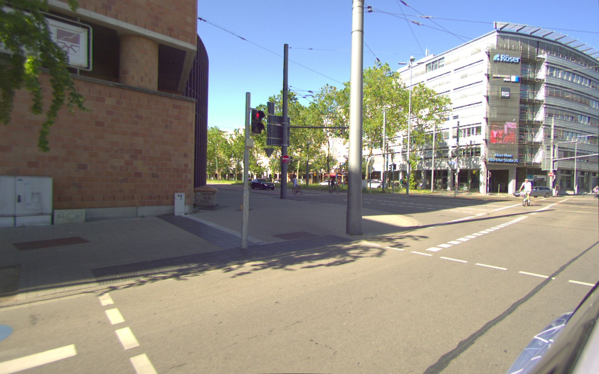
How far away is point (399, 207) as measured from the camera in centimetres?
1835

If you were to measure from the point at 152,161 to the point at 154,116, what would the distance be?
165 centimetres

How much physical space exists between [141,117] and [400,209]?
44.5 feet

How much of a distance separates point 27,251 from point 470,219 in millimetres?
14798

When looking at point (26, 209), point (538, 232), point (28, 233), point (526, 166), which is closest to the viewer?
point (28, 233)

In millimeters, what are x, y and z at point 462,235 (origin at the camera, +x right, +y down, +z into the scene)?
(4953, 1492, 9180)

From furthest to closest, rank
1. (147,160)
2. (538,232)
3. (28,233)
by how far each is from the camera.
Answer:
(147,160) > (538,232) > (28,233)

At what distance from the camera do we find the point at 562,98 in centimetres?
5074

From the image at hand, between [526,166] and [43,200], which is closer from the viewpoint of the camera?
[43,200]

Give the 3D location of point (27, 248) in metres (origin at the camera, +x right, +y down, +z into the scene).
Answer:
(-5.52, 1.30, 6.39)

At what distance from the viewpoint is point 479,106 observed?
164ft

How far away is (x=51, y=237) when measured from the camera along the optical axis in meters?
7.49

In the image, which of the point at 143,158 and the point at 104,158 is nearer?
the point at 104,158

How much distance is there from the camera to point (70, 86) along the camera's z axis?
16.0 ft

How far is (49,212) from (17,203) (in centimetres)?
78

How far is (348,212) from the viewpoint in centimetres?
938

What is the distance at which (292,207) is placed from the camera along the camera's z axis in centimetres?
1635

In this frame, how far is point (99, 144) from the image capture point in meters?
10.4

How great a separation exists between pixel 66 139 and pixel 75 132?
1.04 feet

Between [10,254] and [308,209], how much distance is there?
36.7 feet

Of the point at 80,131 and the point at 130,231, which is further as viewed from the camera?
the point at 80,131

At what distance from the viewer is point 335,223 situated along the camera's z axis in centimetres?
1112

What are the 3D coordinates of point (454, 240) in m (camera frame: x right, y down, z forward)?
(4.29, 1.48, 8.37)
